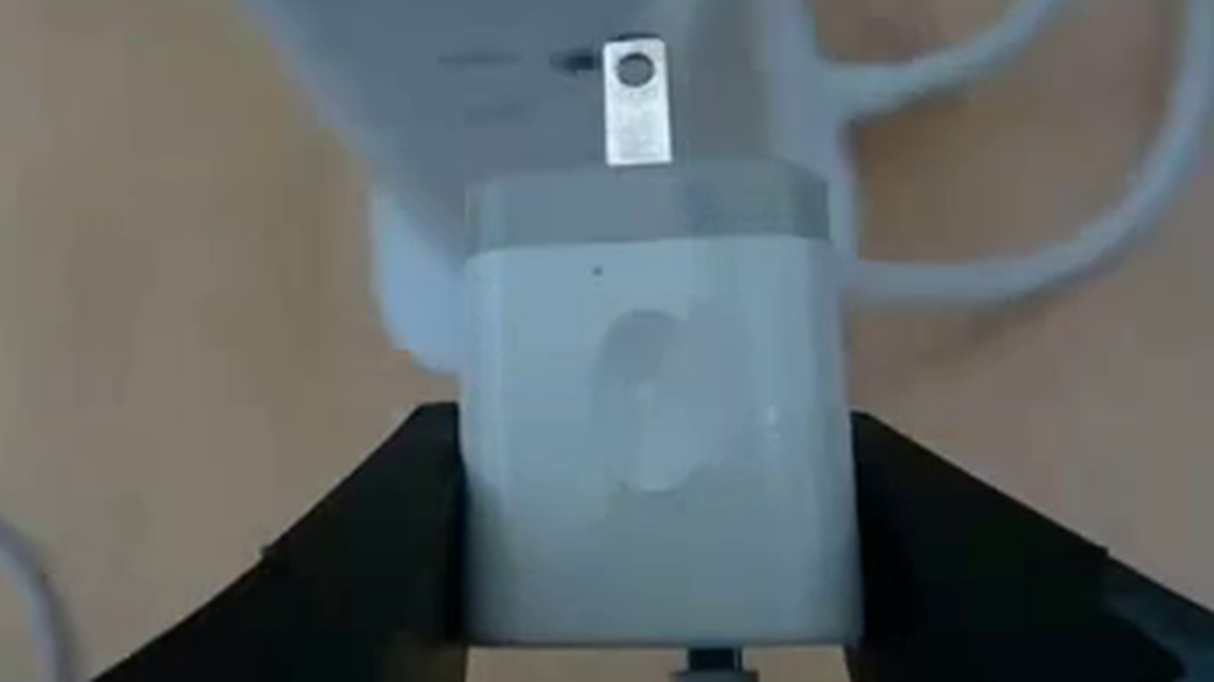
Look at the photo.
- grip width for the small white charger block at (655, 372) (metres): 0.030
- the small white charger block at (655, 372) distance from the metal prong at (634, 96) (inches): 1.1
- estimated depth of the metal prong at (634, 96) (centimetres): 10.2
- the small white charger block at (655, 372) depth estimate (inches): 3.5
